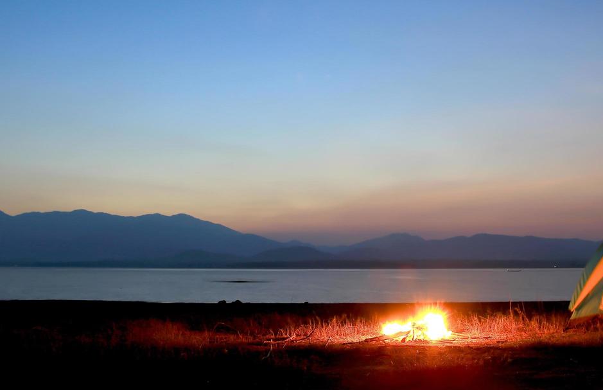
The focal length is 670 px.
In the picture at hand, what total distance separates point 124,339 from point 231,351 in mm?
2832

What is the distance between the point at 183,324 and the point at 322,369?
7845 millimetres

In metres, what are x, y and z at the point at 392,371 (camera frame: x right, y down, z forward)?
(1.18, 2.29, 8.78)

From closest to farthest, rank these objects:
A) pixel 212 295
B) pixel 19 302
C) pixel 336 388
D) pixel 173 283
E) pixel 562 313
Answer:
pixel 336 388
pixel 562 313
pixel 19 302
pixel 212 295
pixel 173 283

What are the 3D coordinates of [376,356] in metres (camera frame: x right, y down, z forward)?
(1.15, 2.45, 10.25)

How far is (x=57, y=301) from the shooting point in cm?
2664

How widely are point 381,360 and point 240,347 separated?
2.52 meters

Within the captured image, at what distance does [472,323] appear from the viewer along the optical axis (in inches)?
562

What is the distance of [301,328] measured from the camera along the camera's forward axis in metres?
14.1

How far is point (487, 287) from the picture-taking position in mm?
55525

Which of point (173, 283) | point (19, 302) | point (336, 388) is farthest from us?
point (173, 283)

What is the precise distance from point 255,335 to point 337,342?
2.22 meters

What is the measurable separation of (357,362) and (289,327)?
4409 millimetres

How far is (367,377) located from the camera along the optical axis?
27.7 feet

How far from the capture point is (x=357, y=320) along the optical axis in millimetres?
16658

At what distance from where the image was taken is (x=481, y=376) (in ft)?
26.7

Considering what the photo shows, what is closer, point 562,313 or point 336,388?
point 336,388

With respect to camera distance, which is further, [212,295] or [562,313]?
[212,295]

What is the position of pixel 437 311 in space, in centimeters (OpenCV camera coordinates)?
(327, 279, 1601)

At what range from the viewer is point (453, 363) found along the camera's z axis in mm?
9057

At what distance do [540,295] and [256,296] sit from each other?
684 inches

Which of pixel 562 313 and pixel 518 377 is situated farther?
pixel 562 313

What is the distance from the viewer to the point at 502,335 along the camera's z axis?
1241cm
